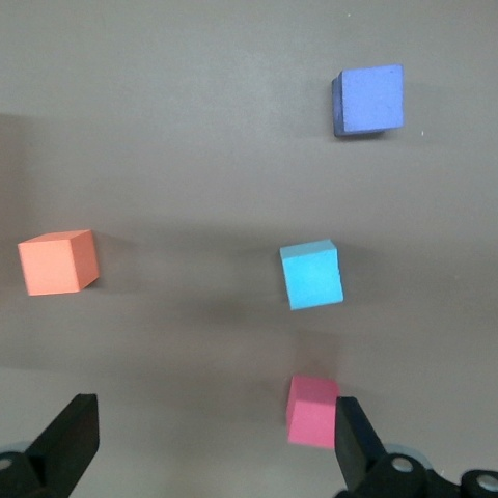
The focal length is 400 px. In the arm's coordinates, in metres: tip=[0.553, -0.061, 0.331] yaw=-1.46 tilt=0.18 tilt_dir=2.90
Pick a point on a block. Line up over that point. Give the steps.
Block: pixel (366, 92)
Spot straight below the gripper: (252, 233)
Offset right in the image ≈ 0.116 m
Offset up in the image ≈ 0.150 m
Image right, in the arm's axes = (cos(yaw), sin(yaw)) = (cos(-1.46), sin(-1.46)) = (0.111, -0.994)
Image up, in the arm's axes = (-sin(yaw), cos(yaw)) = (0.994, 0.111)
Move = offset right × image right + offset up × image up = 0.116 × (0.111, -0.994) + 0.150 × (0.994, 0.111) = (0.162, -0.099) m
New position = tip + move = (0.553, -0.061) + (0.162, -0.099) = (0.715, -0.160) m
Length of the move = √(0.162² + (-0.099)²) = 0.190 m
Lined up to begin with (within 0.02 m)? 0.190 ≥ 0.02, so no
